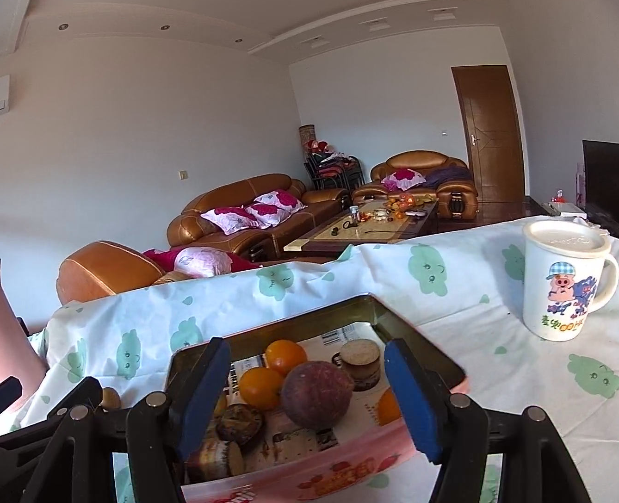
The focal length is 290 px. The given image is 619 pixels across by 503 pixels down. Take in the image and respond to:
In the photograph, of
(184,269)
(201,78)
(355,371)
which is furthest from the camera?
(201,78)

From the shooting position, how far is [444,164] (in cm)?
340.6

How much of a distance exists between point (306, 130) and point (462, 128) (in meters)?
2.537

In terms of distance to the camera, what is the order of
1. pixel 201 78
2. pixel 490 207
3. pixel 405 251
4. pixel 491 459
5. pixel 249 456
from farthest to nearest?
pixel 490 207 → pixel 201 78 → pixel 405 251 → pixel 249 456 → pixel 491 459

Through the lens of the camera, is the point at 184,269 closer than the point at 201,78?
Yes

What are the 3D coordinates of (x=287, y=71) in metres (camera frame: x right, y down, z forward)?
(-0.362, -3.163, 4.255)

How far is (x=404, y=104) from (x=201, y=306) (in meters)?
4.374

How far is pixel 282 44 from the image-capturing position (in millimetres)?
3348

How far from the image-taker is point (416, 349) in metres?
0.202

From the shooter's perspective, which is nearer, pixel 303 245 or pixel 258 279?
pixel 258 279

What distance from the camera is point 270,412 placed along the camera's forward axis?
201 millimetres

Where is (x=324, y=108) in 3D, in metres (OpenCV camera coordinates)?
(0.252, -2.362, 4.270)

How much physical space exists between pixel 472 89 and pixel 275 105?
3003mm

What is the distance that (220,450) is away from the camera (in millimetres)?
134

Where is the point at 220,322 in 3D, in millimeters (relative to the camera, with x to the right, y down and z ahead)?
(-97, 77, 293)

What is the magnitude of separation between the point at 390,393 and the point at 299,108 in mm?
4999

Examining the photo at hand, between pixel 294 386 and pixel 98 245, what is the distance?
55.69 inches

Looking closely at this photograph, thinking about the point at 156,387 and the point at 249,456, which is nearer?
the point at 249,456

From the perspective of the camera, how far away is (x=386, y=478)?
0.129 m

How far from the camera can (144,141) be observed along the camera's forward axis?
2.261 meters

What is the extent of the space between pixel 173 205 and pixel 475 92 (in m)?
4.257

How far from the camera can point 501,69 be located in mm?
2803

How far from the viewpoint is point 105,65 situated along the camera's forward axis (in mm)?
1737
